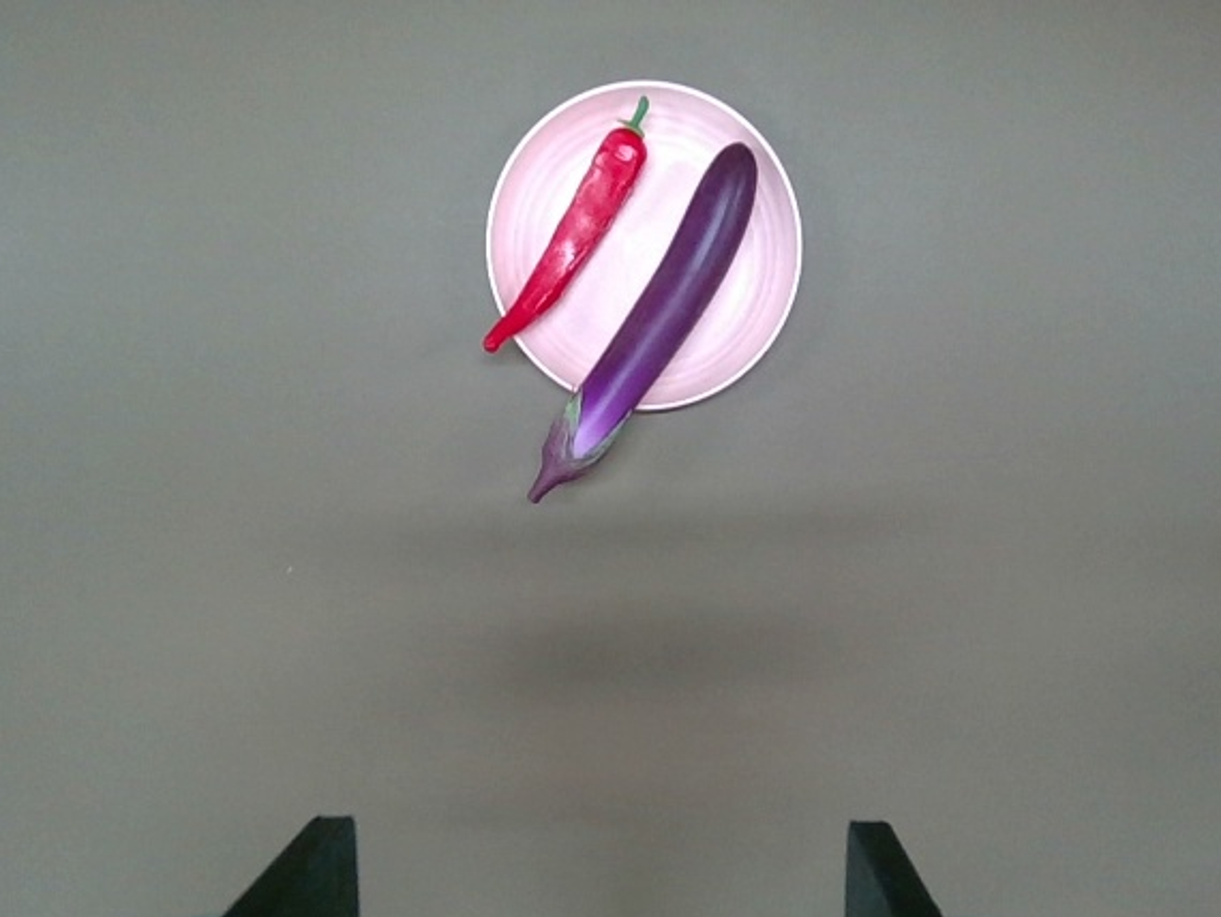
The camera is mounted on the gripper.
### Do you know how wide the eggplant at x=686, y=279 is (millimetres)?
My estimate is 36 mm.

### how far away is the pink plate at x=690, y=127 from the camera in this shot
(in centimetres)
That's 51.2 cm.

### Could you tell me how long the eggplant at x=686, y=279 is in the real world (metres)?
close to 0.233 m

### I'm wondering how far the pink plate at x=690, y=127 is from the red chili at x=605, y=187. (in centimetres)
Approximately 6.5 cm.

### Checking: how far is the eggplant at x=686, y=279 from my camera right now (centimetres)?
Maybe 50.4 cm.

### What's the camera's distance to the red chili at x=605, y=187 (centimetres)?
I'd say 51.1 cm.

